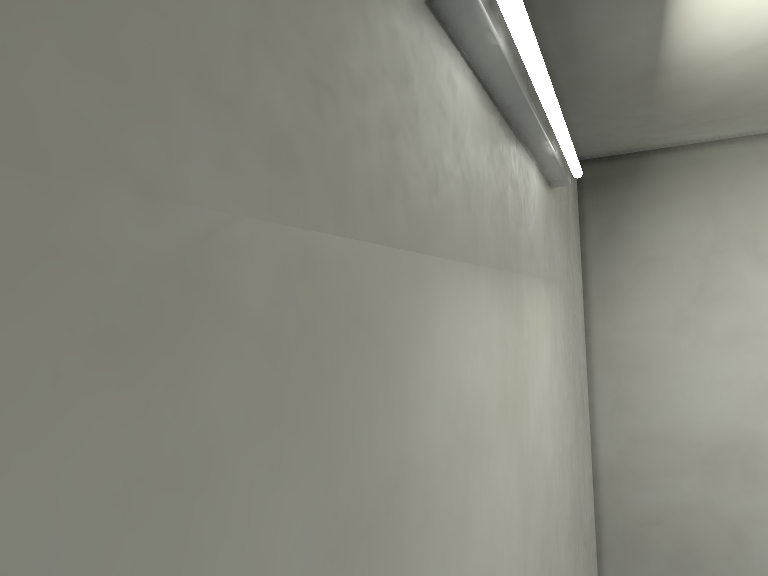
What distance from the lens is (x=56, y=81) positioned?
17.5cm

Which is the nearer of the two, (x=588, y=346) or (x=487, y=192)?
(x=487, y=192)

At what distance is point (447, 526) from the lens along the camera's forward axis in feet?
1.672

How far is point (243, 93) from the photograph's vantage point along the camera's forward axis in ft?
0.862

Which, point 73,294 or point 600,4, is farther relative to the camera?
point 600,4

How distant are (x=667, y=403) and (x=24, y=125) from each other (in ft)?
7.916

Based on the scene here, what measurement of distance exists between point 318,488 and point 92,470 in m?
0.152

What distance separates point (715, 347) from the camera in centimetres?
206.1

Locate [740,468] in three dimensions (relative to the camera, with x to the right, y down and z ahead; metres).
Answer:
(1.405, 0.711, 2.020)

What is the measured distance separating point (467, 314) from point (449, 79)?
0.275 meters

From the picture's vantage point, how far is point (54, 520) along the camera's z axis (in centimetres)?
16.7

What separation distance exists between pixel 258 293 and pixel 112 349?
87mm

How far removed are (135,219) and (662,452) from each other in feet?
7.925

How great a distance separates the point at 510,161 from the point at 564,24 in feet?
1.572

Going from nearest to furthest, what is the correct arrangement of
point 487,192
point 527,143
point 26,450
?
point 26,450 < point 487,192 < point 527,143

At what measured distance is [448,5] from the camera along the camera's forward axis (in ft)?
1.779

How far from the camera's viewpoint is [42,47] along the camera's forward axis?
171 millimetres

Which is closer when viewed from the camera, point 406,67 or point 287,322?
point 287,322

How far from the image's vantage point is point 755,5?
3.624 feet

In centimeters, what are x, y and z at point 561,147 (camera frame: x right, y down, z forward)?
(38.9, -30.8, 112.3)

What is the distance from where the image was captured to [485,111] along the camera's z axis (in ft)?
2.460

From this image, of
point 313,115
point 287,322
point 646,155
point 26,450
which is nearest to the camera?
point 26,450

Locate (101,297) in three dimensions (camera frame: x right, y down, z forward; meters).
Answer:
(-0.102, 0.003, 0.186)
